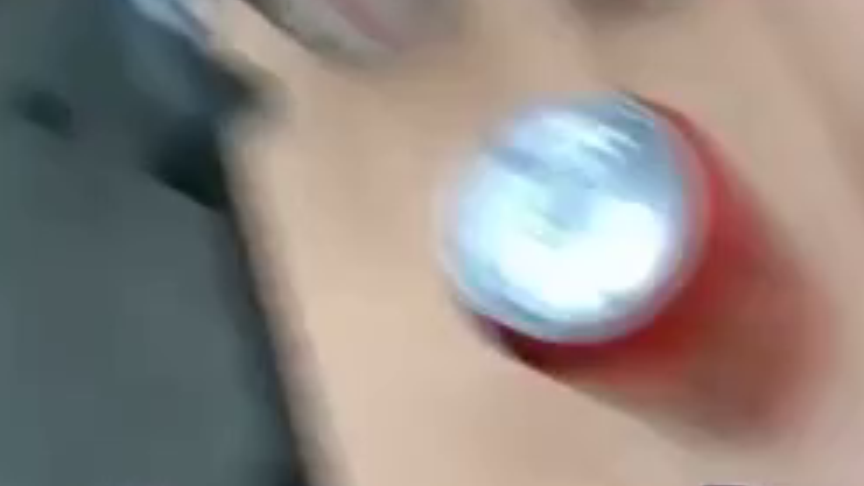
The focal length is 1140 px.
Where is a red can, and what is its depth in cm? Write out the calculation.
Location: (620, 277)
Edges: (595, 386), (681, 116)
Span in pixels = √((681 - 595)² + (386 - 116)²) = 283 px
Real span ≈ 5.9 cm
Depth = focal length · real span / span in pixels = 1140 · 5.9 / 283 = 23.8 cm
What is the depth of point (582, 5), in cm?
38.9
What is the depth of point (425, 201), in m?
0.406
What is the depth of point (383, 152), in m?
0.422
